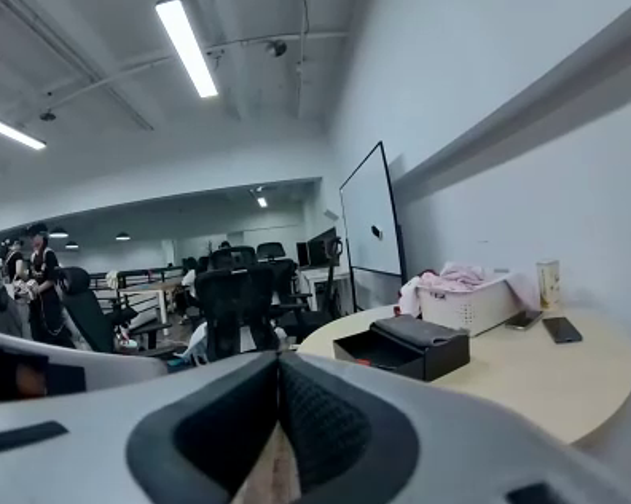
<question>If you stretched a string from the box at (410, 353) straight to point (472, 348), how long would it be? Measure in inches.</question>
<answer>Roughly 8.4 in in a straight line.</answer>
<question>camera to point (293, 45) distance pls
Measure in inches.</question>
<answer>About 78.8 in.</answer>
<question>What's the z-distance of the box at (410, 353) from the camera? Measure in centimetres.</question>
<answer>Depth: 52.6 cm.</answer>
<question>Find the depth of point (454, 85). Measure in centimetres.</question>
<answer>About 89.5 cm from the camera.</answer>
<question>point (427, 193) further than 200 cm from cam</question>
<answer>nope</answer>
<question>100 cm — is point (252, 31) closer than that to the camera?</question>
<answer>nope</answer>
